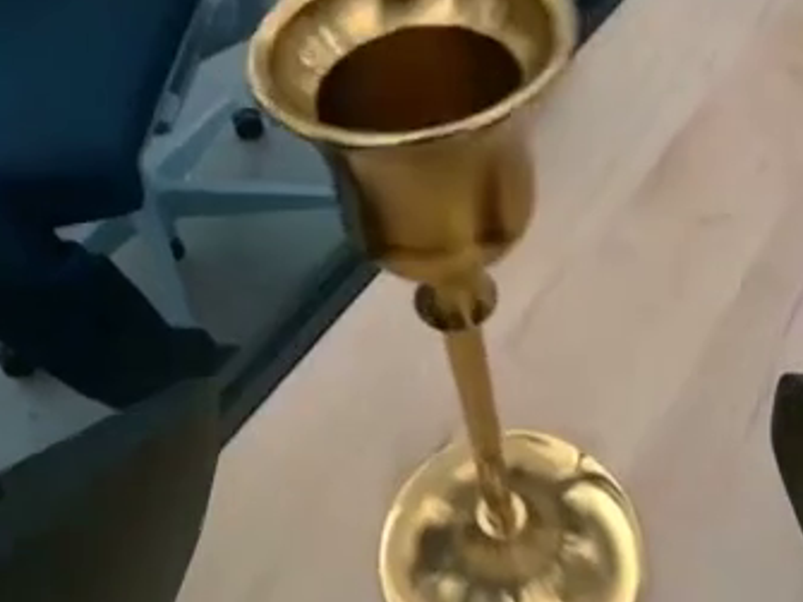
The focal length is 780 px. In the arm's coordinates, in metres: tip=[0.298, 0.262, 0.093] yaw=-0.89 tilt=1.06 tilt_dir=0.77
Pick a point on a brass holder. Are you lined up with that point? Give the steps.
Brass holder: at (411, 53)
Spot straight below the gripper: (501, 407)
Gap right in the picture ≈ -0.005 m
Gap up in the picture ≈ 0.022 m
Picture right, in the arm's axes = (cos(yaw), sin(yaw)) = (cos(-0.89), sin(-0.89)) = (0.629, -0.777)
Picture up, in the arm's axes = (-sin(yaw), cos(yaw)) = (0.777, 0.629)
Move = gap right × picture right + gap up × picture up = -0.005 × (0.629, -0.777) + 0.022 × (0.777, 0.629) = (0.014, 0.018) m
Target = tip + move = (0.298, 0.262) + (0.014, 0.018) = (0.312, 0.280) m
Length of the move = √(0.014² + 0.018²) = 0.023 m
Lined up (within 0.02 m)? 0.023 ≥ 0.02, so no
